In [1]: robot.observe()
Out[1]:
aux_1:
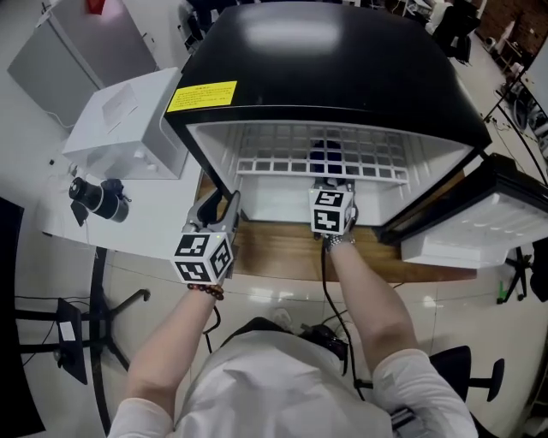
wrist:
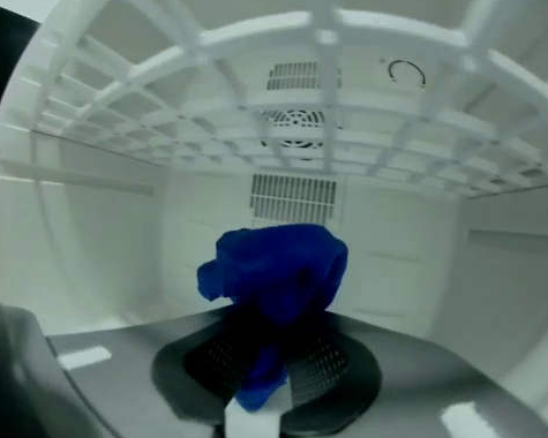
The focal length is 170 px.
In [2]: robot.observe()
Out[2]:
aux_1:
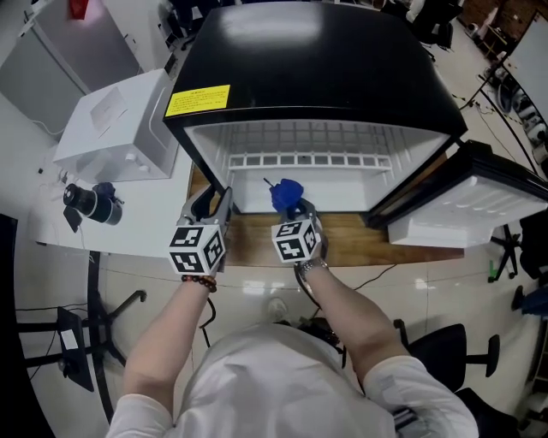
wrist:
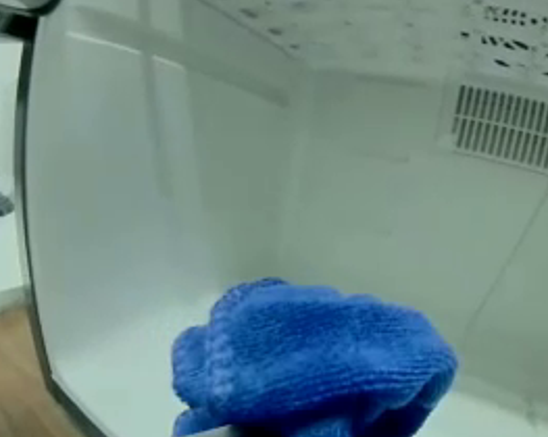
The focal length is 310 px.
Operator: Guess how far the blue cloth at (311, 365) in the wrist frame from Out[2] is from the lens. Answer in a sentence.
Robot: The estimated depth of the blue cloth at (311, 365) in the wrist frame from Out[2] from the camera is 2.7 inches.
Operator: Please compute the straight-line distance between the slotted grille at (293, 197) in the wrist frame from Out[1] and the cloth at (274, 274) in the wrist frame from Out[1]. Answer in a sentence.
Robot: Between the slotted grille at (293, 197) in the wrist frame from Out[1] and the cloth at (274, 274) in the wrist frame from Out[1], the distance is 4.4 inches.
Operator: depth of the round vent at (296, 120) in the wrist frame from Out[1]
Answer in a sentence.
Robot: Looking through the camera, the round vent at (296, 120) in the wrist frame from Out[1] is about 6.4 inches away.
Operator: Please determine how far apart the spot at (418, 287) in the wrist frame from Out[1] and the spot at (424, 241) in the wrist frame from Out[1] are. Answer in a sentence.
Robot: A string stretched from the spot at (418, 287) in the wrist frame from Out[1] to the spot at (424, 241) in the wrist frame from Out[1] would measure 1.9 inches.
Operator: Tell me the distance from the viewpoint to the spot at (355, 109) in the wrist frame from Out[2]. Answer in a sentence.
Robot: From where the picture was taken, the spot at (355, 109) in the wrist frame from Out[2] is about 10.2 inches away.
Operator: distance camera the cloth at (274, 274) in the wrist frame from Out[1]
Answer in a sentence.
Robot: The range from the camera to the cloth at (274, 274) in the wrist frame from Out[1] is 3.1 inches.
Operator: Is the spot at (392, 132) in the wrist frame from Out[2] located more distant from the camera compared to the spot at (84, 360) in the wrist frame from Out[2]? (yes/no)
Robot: Yes.
